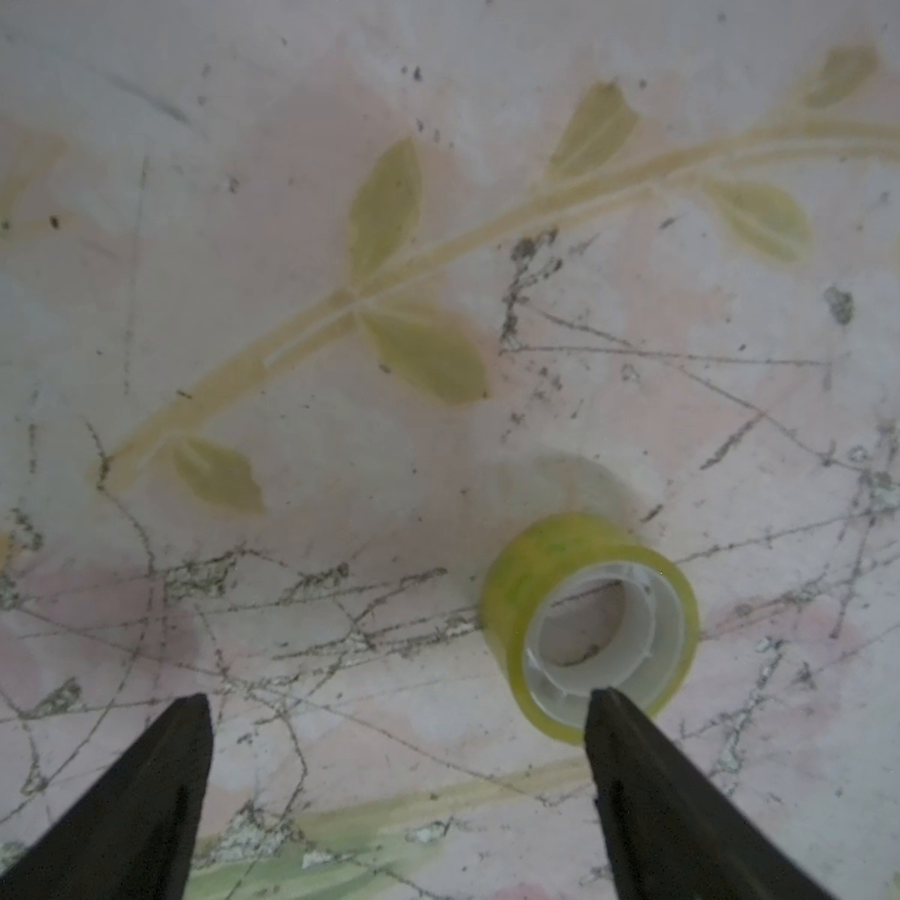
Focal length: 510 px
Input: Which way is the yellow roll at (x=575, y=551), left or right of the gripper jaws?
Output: right
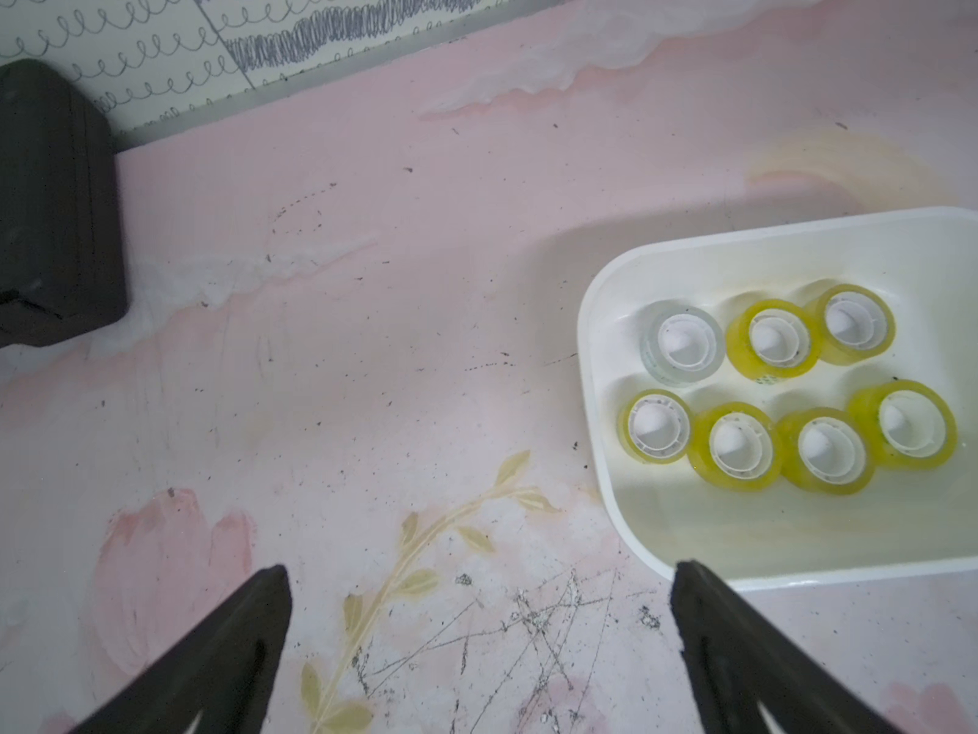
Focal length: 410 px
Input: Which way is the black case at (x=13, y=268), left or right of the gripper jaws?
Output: left
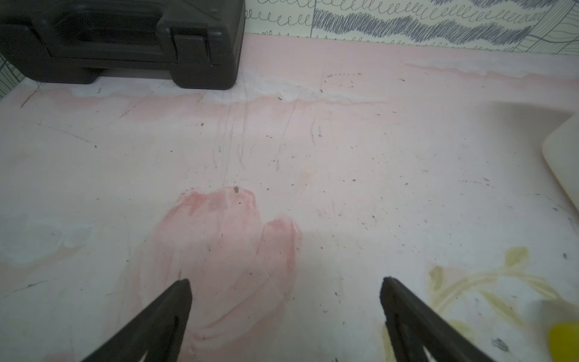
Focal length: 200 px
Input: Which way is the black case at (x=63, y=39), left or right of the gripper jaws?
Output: left
